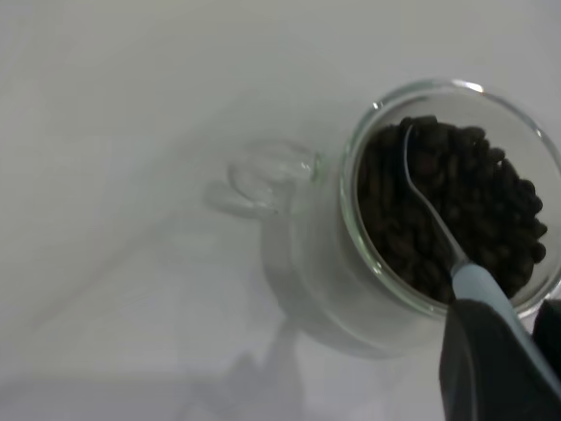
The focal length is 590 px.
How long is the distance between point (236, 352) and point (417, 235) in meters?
0.094

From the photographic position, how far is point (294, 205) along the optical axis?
0.893 ft

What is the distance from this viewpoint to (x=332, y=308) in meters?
0.260

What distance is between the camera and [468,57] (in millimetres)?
319

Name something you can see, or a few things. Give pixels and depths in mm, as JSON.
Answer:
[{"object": "coffee beans", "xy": [451, 204], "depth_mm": 208}]

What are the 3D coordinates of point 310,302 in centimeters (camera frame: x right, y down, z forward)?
(1.3, 4.1, 25.9)

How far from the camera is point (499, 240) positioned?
0.206 metres

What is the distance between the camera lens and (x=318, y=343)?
0.834ft

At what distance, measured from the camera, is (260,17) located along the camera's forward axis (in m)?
0.300

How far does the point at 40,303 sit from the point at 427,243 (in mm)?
152

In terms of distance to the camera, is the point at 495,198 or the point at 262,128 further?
the point at 262,128

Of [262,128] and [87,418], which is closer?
[87,418]

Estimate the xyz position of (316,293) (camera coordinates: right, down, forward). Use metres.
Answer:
(0.016, 0.037, 0.261)

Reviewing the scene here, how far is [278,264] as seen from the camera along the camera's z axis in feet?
0.859

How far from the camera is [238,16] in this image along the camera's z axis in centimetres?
29.7

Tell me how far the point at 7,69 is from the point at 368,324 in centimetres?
19.6

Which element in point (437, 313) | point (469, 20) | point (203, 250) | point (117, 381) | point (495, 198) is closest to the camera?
point (437, 313)

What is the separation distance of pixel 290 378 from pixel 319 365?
14 millimetres
